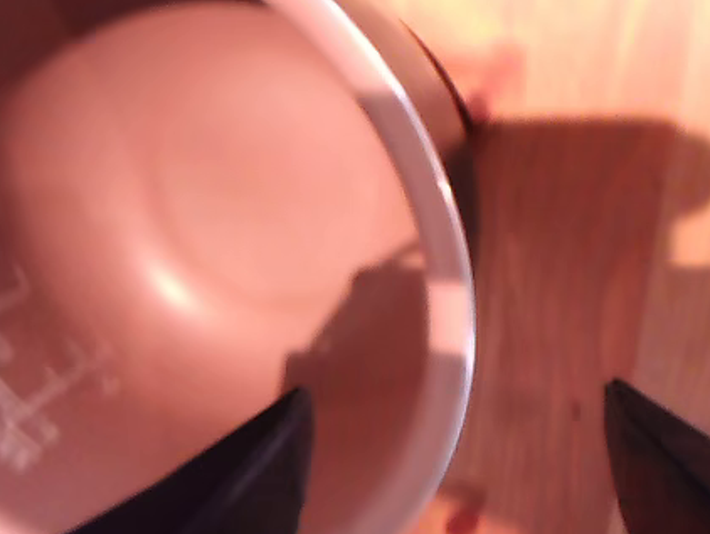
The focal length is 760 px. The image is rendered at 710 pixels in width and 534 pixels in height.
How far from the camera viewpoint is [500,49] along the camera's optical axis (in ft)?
0.775

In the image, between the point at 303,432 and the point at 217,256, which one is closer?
the point at 303,432

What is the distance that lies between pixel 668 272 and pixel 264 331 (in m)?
0.143

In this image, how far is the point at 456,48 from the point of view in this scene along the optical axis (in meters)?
0.240

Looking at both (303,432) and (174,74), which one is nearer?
(303,432)

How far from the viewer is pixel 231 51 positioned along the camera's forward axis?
251 millimetres

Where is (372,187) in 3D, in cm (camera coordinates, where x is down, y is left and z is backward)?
(-2.7, -0.6, -25.9)

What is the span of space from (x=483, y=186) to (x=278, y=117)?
0.074 metres

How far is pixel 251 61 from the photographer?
253 mm

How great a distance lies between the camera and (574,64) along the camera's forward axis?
0.759 ft

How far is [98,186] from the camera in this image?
0.272 m

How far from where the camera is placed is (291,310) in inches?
11.08

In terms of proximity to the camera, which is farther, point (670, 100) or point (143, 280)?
point (143, 280)

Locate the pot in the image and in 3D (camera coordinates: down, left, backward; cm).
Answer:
(169, 216), at (-1.8, 6.7, -28.1)

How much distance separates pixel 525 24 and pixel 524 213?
6.1 centimetres

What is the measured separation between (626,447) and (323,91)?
171mm

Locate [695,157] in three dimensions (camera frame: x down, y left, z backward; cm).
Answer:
(-3.4, -10.7, -23.0)

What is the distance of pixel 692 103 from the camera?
0.738 feet
